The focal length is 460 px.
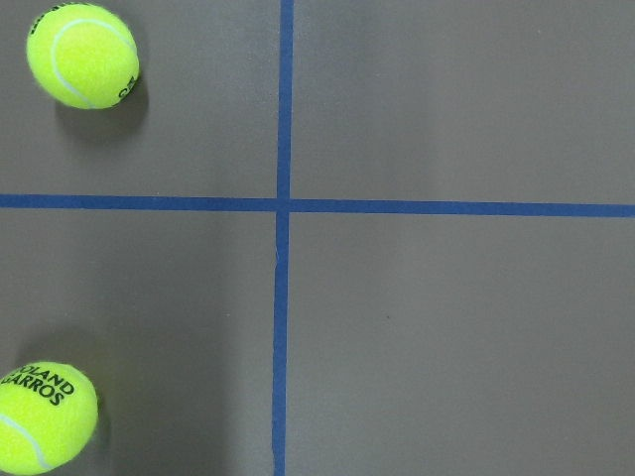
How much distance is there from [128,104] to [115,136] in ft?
0.085

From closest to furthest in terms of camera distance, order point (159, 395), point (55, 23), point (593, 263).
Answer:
1. point (55, 23)
2. point (159, 395)
3. point (593, 263)

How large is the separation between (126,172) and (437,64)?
254mm

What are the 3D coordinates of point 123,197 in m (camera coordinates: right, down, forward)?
(-0.145, -0.029, 0.343)

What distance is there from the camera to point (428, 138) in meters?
0.359

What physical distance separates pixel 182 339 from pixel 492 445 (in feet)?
0.816

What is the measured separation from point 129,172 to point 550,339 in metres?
0.347

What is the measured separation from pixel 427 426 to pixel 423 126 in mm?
231

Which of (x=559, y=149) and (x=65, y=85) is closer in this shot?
(x=65, y=85)

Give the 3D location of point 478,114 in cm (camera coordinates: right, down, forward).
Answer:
(12.7, -9.6, 36.2)

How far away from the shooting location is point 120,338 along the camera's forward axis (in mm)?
338

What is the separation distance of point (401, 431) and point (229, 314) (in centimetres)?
15.7

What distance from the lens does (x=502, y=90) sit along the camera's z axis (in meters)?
0.364

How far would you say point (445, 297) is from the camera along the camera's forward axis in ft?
1.158

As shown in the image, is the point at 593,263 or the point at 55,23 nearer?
the point at 55,23

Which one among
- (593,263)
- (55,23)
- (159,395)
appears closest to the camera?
(55,23)

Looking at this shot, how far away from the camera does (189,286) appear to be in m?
0.342

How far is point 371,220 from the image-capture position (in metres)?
0.353

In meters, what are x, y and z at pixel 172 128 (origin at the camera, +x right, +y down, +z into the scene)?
(-0.110, -0.082, 0.347)

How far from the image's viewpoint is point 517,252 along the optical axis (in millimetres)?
358

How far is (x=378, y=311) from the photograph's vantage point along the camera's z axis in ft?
1.146

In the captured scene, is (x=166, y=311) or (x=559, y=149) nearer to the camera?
(x=166, y=311)

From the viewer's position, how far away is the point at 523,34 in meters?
0.368
